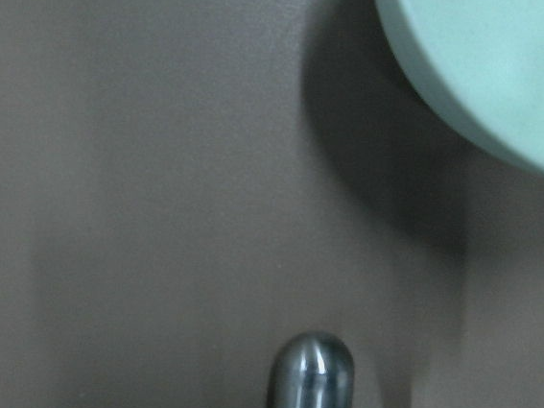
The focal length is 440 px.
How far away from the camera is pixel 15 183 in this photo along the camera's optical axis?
0.146 meters

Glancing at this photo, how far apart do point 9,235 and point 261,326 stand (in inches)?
3.51

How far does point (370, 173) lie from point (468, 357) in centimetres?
7.5

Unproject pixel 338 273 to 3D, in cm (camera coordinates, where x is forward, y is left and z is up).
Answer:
(15.4, -2.3, -2.4)

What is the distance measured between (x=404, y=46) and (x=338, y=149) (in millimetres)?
50

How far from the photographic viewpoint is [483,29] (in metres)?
0.146

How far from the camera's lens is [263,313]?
15.3 centimetres

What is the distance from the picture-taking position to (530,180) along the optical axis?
0.510 feet

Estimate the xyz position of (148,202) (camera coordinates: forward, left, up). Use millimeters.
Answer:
(149, 41, 1)

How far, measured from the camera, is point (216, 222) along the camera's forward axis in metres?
0.150

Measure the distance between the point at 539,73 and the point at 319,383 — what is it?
12.5 cm

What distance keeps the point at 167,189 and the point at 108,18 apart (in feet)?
0.192

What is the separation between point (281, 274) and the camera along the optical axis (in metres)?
0.152

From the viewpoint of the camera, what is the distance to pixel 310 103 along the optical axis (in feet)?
0.492

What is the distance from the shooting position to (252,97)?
14.9 cm

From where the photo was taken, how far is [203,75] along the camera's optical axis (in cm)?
14.8

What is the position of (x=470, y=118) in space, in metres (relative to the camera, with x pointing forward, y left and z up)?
(0.095, -0.043, 0.018)

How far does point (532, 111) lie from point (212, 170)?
0.108 m
